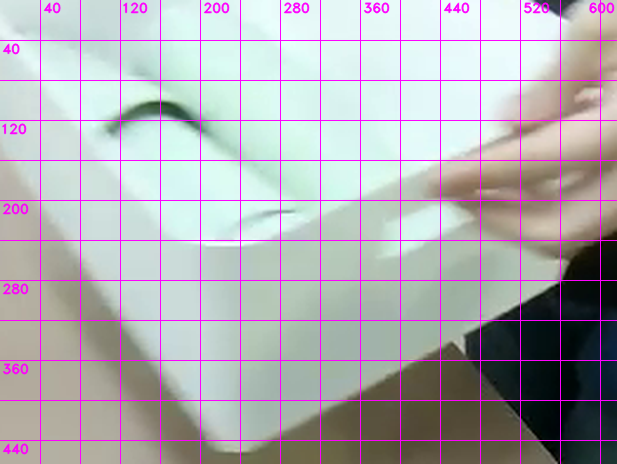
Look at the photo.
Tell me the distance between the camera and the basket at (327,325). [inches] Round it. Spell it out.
Fifteen inches.
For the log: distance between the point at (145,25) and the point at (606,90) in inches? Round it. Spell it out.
Fifteen inches.
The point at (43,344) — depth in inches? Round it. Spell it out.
Twenty-four inches.
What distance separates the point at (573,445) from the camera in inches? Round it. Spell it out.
Twenty-nine inches.
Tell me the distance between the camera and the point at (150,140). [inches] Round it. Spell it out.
Twenty-one inches.
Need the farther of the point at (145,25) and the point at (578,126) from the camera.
The point at (145,25).
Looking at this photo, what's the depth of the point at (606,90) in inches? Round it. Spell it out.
Thirteen inches.
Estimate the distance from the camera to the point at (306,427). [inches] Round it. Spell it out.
Twenty-two inches.
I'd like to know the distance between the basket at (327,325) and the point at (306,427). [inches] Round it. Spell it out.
Eight inches.
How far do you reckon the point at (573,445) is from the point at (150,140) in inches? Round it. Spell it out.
Nineteen inches.
